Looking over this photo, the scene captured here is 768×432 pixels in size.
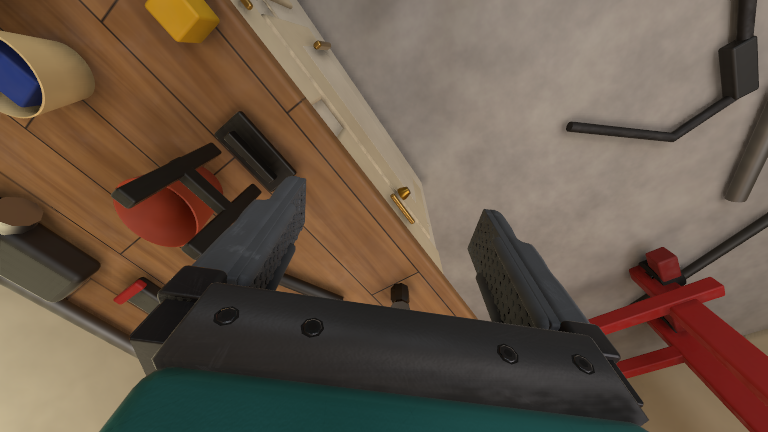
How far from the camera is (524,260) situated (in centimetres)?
11.1

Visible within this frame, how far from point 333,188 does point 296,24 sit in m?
0.591

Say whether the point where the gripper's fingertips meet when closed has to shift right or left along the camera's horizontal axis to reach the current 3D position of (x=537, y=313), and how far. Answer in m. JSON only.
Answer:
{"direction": "right", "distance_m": 0.045}

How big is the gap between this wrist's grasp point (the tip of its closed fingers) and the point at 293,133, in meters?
0.338

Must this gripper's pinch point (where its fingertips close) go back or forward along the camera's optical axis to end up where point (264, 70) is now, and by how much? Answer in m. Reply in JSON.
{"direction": "forward", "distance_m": 0.233}

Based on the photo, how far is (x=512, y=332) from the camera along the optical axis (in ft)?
0.219

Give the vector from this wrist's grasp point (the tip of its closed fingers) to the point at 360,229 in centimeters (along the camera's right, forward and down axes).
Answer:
(-4.9, 36.4, 2.6)

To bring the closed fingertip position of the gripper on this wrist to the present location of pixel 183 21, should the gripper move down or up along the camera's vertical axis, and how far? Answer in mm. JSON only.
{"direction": "up", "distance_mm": 224}

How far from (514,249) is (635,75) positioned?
1.516 m

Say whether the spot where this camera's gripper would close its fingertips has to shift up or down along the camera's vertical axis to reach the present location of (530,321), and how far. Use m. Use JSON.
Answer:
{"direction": "down", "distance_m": 0.036}

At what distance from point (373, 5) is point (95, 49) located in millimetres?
930

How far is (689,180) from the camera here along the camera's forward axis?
1.346m

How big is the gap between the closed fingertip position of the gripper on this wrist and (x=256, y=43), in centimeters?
36.7

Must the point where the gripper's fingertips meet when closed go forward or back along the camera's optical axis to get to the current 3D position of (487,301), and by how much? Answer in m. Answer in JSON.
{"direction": "back", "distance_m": 0.031}

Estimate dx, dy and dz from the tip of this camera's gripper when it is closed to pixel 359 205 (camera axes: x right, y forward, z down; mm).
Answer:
(-48, 338, -18)

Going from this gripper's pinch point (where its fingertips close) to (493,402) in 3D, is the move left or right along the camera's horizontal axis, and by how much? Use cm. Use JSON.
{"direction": "right", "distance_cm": 1.6}

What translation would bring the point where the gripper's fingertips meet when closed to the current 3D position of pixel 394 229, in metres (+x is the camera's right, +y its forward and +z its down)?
(0.015, 0.362, 0.025)

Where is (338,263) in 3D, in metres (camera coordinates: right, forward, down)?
(-0.092, 0.561, 0.096)

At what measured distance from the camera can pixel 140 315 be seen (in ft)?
2.161

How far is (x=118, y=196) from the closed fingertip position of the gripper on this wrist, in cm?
24.8
